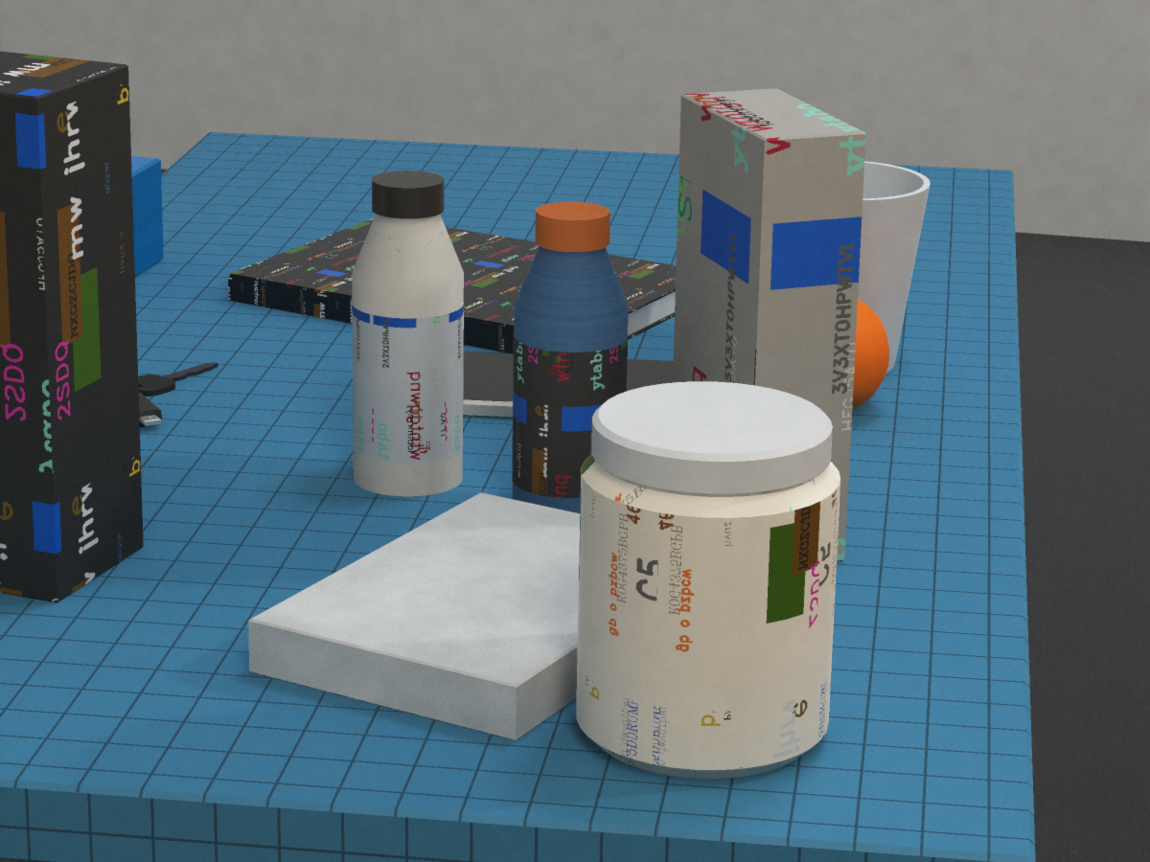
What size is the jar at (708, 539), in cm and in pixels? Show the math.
True span ≈ 13.6 cm
Edge pixels: (702, 778), (713, 383)
Apparent span = √((713 - 702)² + (778 - 383)²) = 395 px
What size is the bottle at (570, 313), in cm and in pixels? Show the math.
True span ≈ 12.5 cm
Edge pixels: (568, 510), (572, 202)
Apparent span = √((572 - 568)² + (510 - 202)²) = 308 px
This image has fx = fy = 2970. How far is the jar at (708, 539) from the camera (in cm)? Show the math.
Distance = focal length · true span / apparent span = 2970 · 13.6 / 395 = 102.3 cm
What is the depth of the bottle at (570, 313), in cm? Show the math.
Distance = focal length · true span / apparent span = 2970 · 12.5 / 308 = 120.5 cm
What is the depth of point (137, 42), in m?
4.414
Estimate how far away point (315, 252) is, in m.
1.558
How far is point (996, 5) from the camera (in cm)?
410.9
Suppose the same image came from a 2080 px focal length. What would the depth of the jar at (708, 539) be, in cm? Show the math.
Distance = focal length · true span / apparent span = 2080 · 13.6 / 395 = 71.6 cm
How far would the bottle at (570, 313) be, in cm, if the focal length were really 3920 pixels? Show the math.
Distance = focal length · true span / apparent span = 3920 · 12.5 / 308 = 159.1 cm
